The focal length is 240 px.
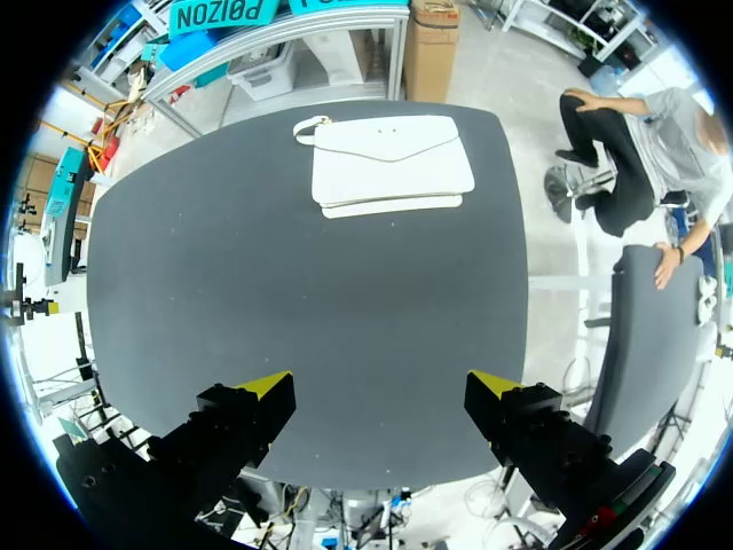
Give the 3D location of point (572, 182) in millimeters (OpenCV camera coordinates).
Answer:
(1102, -580, 966)

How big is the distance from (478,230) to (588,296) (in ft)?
4.50

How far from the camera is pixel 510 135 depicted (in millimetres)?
1039

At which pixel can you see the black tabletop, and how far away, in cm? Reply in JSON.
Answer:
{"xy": [286, 298], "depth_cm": 32.9}

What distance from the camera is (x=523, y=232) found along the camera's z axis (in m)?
0.33

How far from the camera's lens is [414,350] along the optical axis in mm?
329

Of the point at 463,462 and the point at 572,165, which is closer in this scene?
the point at 463,462

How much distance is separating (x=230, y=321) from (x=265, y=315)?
6.7 cm

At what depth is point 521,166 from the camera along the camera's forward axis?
3.451 feet

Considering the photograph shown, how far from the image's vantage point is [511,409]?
66 millimetres

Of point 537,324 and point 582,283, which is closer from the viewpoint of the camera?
point 582,283

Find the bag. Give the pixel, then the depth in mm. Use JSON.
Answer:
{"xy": [392, 166], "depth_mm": 268}

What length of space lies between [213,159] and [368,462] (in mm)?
606

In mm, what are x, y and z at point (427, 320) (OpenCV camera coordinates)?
(67, 50, 329)

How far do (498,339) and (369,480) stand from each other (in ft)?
1.10

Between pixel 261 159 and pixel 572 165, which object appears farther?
pixel 572 165

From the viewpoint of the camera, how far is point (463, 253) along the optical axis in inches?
12.92

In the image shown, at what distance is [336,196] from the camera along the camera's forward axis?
0.867ft

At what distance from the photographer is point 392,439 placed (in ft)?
1.08
